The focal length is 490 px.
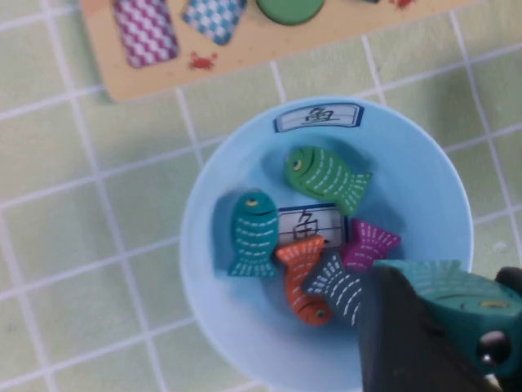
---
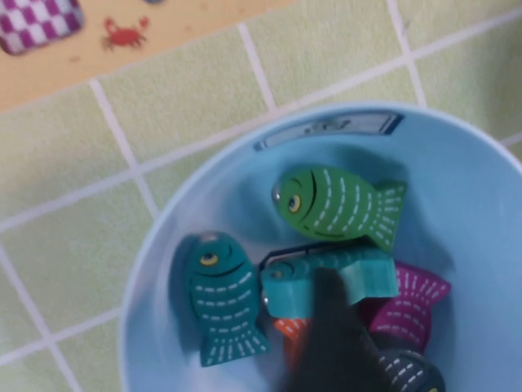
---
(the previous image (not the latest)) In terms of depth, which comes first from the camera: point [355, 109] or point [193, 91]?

Point [355, 109]

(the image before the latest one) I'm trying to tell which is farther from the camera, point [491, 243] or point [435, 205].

Point [491, 243]

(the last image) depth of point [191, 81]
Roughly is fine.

6 in

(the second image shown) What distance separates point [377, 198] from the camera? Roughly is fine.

6 in

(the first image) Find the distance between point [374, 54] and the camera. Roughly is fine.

9 in

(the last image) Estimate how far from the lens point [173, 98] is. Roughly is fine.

6 in

